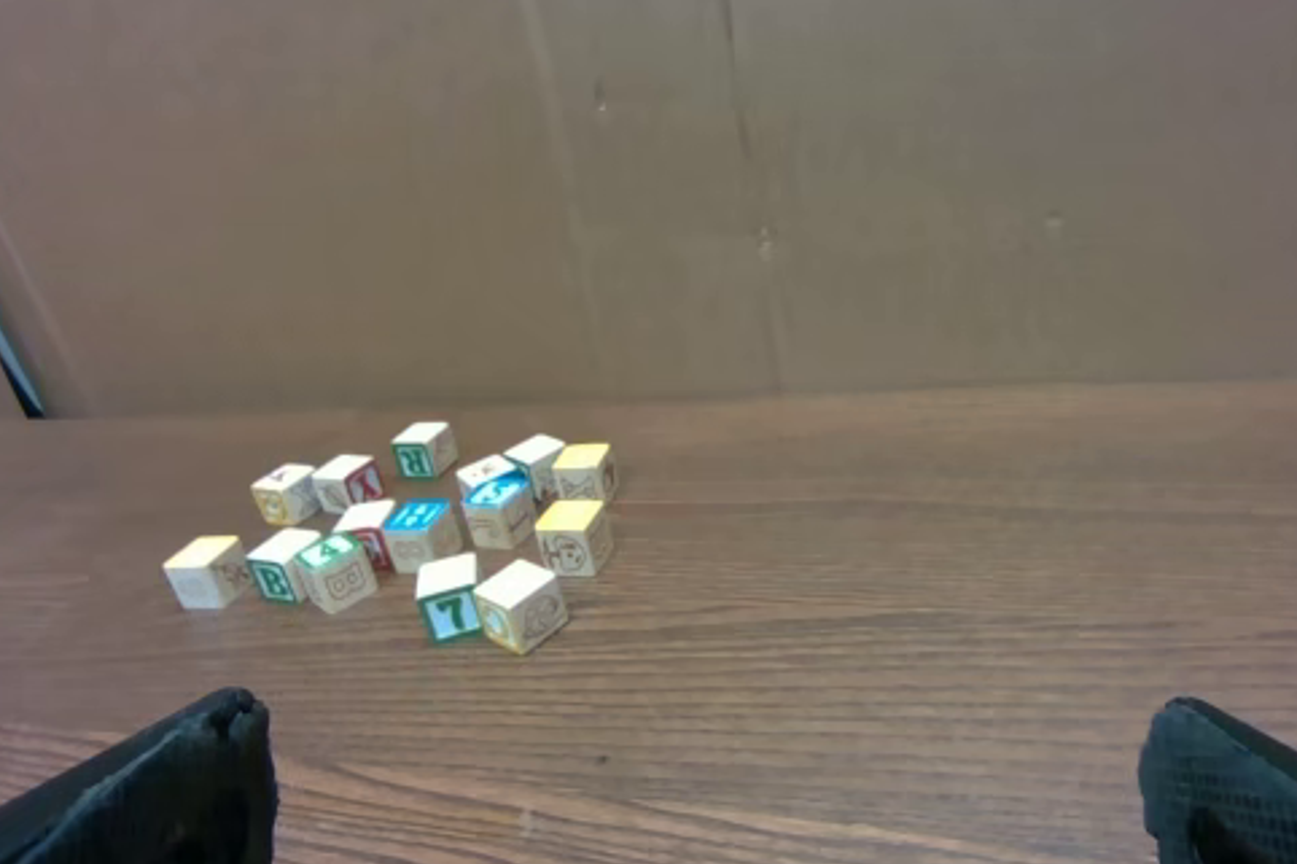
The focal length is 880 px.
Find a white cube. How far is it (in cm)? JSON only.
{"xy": [523, 606], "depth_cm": 41.1}
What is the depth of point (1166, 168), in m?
0.521
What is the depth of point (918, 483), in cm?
50.6
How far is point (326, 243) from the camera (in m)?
0.738
